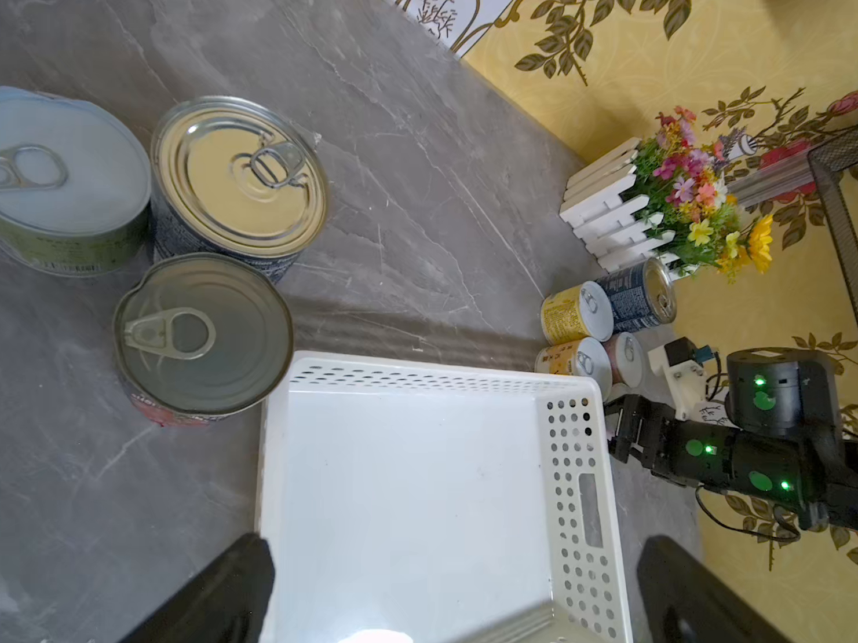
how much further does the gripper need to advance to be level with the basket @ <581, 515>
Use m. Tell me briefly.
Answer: 0.230 m ahead.
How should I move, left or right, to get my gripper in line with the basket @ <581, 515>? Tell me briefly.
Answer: The answer is right.
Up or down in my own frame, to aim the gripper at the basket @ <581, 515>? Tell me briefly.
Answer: Move the gripper down.
